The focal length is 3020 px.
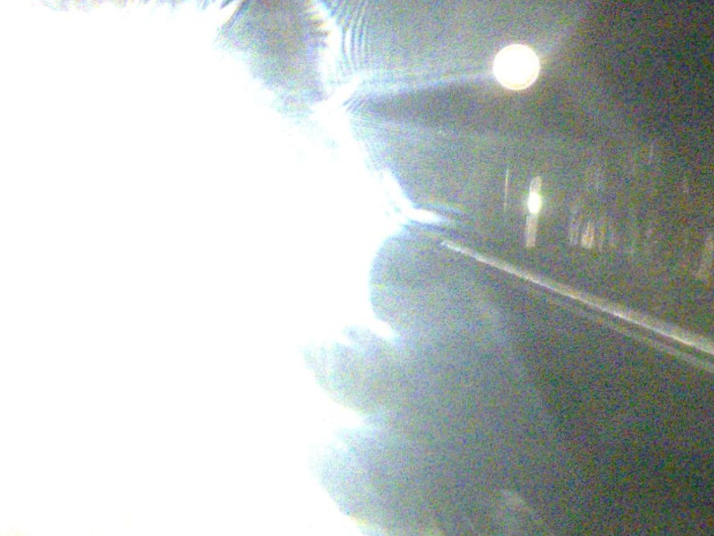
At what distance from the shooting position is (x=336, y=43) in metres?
40.5

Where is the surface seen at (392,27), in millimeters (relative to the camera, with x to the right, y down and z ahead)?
(477, -3191, 40366)

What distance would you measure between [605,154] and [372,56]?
11.0 ft

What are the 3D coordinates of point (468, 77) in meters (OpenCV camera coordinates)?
(1.48, -2.53, 40.37)

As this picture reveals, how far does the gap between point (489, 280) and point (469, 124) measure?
208 cm

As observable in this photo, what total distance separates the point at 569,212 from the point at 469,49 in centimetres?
458

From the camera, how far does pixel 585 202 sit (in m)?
40.5

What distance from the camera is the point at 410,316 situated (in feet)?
133

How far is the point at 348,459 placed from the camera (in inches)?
568

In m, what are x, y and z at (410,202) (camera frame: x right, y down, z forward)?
(0.72, -0.87, 40.46)

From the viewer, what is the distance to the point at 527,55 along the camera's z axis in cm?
4037

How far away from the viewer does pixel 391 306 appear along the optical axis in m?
40.5

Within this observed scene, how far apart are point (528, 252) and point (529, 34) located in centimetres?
288

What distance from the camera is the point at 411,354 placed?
4051 cm

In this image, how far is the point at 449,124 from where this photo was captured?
40.4m

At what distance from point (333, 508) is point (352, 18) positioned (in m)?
27.9

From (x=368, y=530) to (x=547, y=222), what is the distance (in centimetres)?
2837

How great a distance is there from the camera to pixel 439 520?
40.9ft
